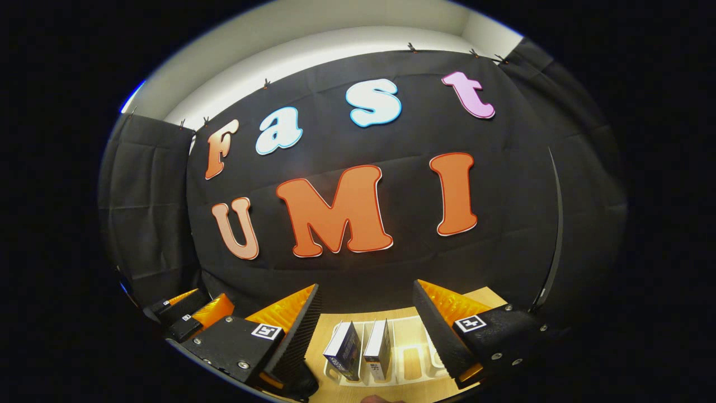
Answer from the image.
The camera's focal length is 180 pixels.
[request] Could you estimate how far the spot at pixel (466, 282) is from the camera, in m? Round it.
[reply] Approximately 0.59 m
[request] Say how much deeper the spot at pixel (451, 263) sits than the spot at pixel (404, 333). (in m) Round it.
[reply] Approximately 0.20 m
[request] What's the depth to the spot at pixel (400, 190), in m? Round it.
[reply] Approximately 0.51 m
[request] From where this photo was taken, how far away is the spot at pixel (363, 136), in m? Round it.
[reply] Approximately 0.51 m
